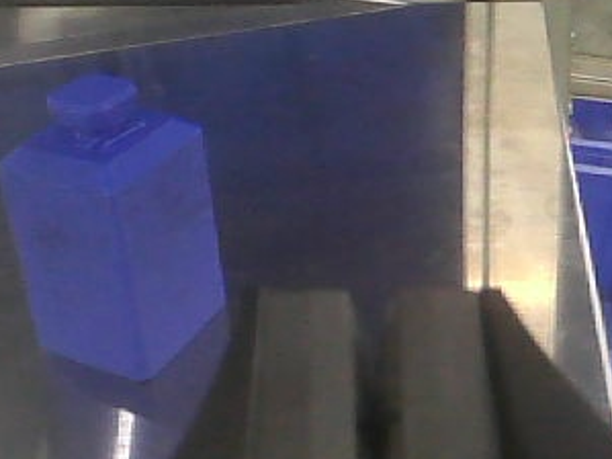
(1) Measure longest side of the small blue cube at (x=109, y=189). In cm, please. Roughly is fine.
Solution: 9 cm.
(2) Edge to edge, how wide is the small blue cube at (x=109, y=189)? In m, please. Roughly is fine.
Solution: 0.06 m.
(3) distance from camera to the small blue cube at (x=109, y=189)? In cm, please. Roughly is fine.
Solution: 29 cm.
